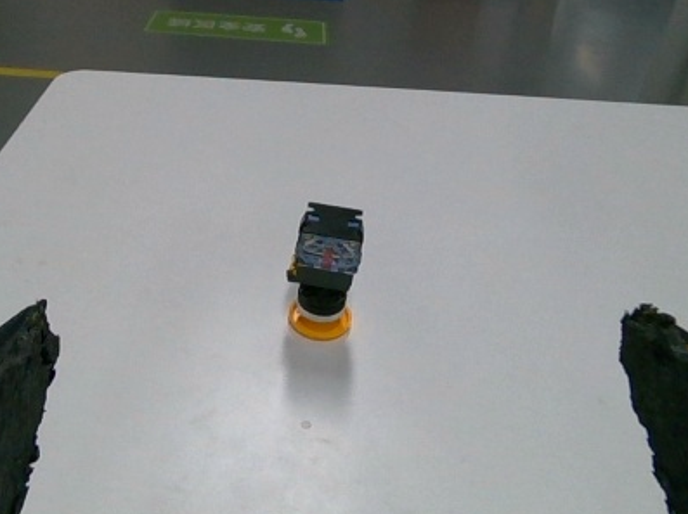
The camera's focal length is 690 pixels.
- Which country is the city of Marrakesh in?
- Morocco
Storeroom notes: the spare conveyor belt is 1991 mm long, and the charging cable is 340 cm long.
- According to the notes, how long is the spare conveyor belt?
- The spare conveyor belt is 1991 mm long.
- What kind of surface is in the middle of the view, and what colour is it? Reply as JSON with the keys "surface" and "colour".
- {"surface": "table", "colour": "white"}
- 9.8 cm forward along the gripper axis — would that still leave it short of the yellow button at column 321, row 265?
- Yes.
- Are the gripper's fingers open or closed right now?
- The gripper is open, with its two fingers far apart.
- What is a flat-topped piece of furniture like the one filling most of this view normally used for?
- Putting things on
